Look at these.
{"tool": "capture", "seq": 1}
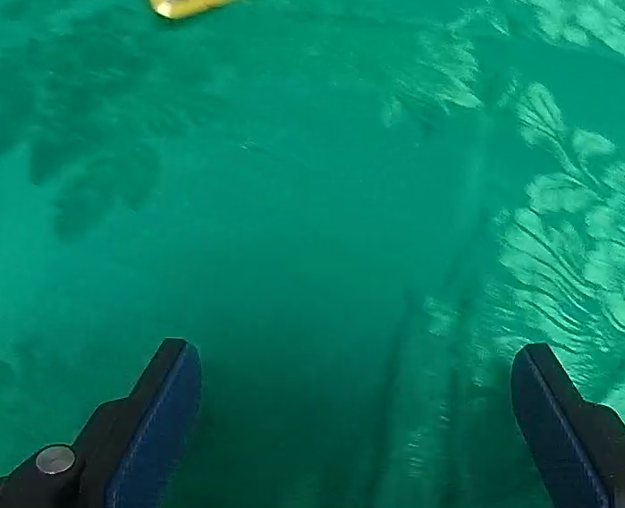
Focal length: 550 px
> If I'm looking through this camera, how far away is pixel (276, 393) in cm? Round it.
13 centimetres
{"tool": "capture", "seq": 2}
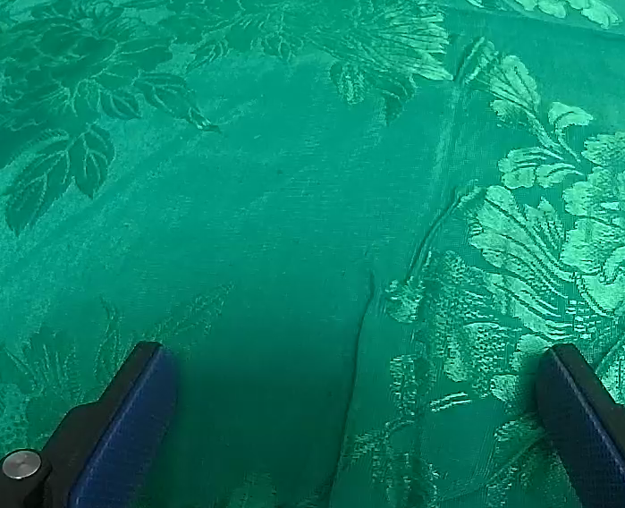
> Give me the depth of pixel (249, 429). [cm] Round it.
12 centimetres
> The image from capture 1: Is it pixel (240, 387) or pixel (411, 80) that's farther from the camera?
pixel (411, 80)
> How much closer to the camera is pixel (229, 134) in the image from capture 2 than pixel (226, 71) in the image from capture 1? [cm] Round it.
4 centimetres
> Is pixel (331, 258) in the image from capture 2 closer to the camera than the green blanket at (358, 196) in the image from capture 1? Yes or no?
yes
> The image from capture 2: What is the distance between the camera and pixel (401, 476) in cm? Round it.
11 centimetres
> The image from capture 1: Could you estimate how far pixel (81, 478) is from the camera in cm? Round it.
7 centimetres
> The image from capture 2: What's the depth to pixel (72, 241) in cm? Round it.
15 centimetres
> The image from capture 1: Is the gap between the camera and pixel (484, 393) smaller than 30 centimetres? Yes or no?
yes
